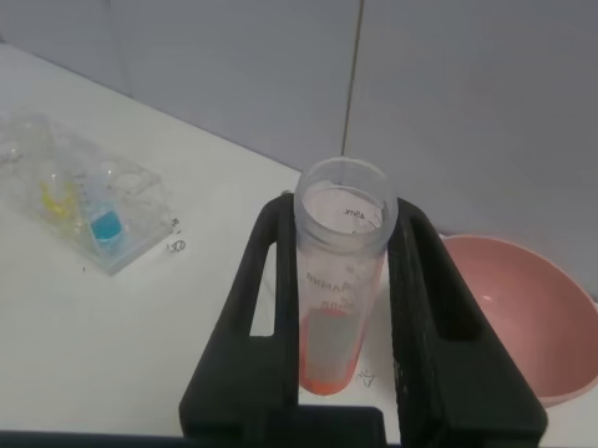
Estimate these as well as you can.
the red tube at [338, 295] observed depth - 12.3 centimetres
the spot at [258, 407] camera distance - 6.6 centimetres
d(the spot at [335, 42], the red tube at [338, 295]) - 35.8 centimetres
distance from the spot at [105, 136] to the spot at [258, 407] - 61.1 centimetres
